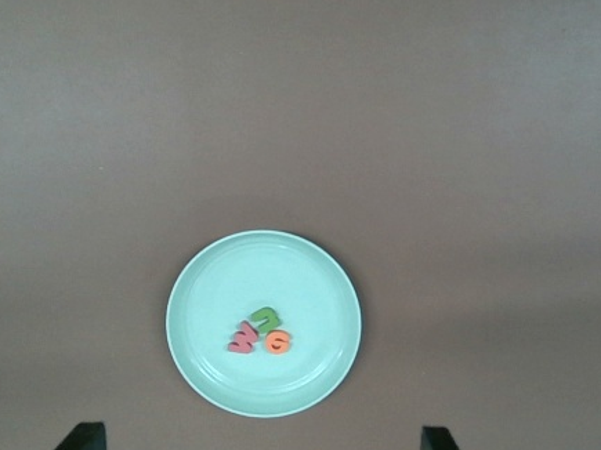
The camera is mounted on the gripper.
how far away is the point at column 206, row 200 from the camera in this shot ~549 millimetres
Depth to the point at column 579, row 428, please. ~574 millimetres
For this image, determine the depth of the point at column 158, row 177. ~547 millimetres
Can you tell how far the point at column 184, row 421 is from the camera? ~581 millimetres
